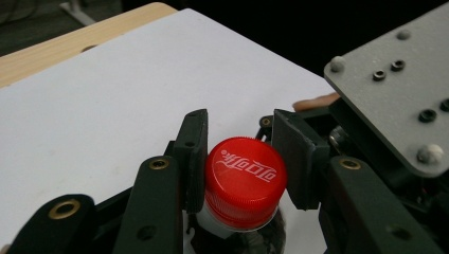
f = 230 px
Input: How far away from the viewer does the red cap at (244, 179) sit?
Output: The camera is 97 mm from the red cap at (244, 179).
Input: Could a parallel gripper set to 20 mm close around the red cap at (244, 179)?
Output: no
